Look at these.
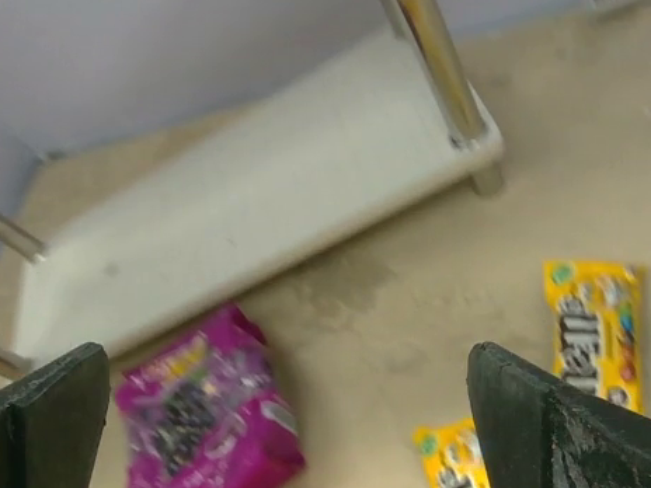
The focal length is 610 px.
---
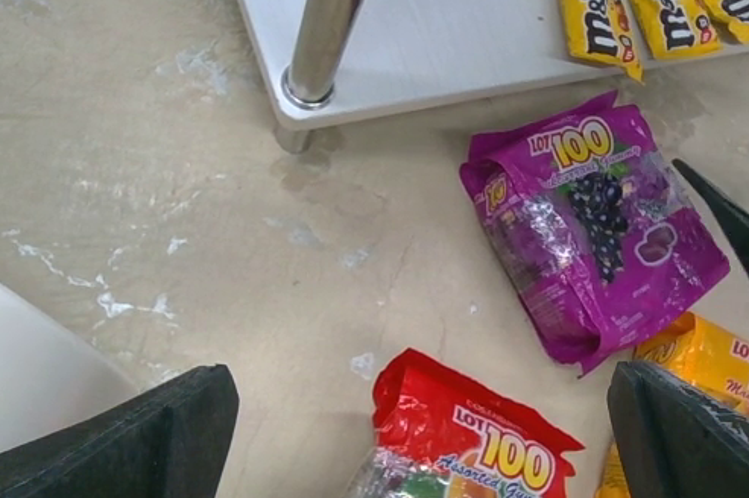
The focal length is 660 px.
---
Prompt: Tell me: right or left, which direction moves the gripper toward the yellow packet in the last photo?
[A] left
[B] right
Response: [B] right

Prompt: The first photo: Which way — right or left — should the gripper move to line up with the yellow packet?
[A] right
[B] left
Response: [A] right

